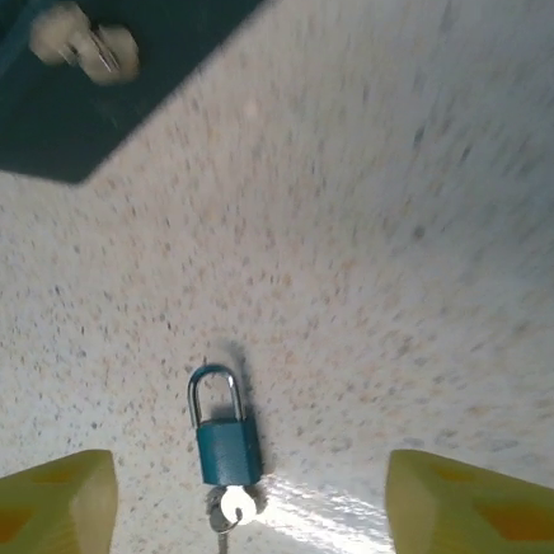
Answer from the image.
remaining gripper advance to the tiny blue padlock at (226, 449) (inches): 3.0
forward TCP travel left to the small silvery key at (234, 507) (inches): 2.9
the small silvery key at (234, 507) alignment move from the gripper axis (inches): left 0.2, down 3.8
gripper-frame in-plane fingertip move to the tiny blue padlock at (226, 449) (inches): left 0.3, down 2.6
